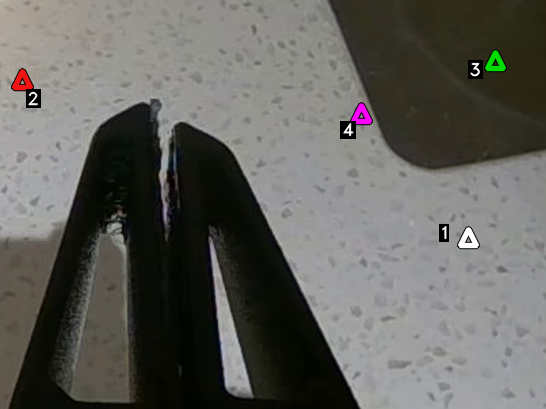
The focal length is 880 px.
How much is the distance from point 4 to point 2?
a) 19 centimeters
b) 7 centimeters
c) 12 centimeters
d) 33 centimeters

c)

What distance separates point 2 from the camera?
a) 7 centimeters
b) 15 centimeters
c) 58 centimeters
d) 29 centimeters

d)

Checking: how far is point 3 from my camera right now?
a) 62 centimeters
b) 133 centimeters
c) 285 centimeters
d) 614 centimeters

a)

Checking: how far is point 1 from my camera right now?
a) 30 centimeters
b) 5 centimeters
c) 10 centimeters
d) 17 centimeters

a)

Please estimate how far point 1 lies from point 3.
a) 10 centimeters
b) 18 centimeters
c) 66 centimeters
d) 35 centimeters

d)

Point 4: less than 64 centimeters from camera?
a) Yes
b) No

a)

